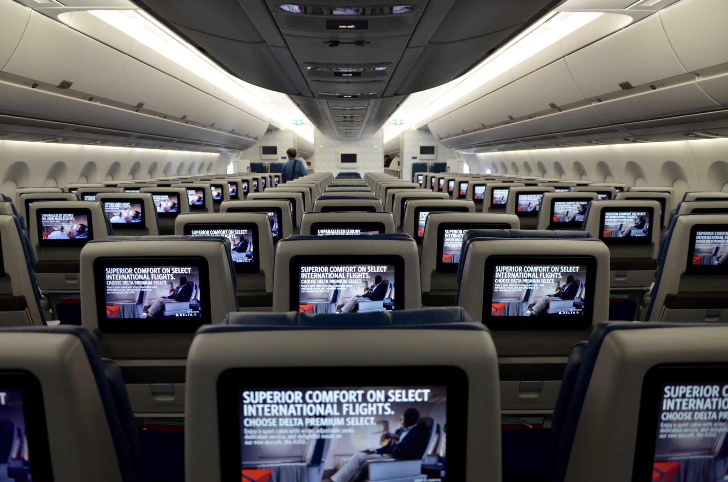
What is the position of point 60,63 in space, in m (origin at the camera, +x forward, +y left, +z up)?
(8.15, 4.67, 2.74)

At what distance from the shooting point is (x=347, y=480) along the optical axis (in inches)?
43.6

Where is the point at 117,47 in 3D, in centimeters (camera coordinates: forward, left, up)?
(939, 438, 344)

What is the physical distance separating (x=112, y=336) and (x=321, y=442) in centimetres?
205

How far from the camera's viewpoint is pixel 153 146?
738 inches

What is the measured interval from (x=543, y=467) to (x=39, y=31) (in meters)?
8.14

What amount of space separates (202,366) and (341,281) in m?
1.61

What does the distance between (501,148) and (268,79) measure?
15579mm

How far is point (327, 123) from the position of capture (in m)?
23.0

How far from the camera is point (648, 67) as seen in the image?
25.1ft

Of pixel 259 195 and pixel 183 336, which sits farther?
pixel 259 195

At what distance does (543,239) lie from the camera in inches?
108

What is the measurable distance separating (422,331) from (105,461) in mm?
787

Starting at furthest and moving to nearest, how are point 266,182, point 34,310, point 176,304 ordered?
point 266,182
point 34,310
point 176,304

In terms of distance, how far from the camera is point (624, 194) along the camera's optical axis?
21.5 feet

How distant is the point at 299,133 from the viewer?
135 feet

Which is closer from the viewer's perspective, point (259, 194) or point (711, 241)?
point (711, 241)

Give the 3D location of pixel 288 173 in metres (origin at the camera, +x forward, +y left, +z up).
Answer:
(17.23, 2.45, 2.21)

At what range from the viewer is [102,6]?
24.4 feet

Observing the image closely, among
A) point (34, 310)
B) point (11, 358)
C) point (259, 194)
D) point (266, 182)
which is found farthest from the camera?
point (266, 182)

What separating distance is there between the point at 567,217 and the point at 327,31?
12.4 feet

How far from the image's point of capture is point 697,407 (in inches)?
45.2

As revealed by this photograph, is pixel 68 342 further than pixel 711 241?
No
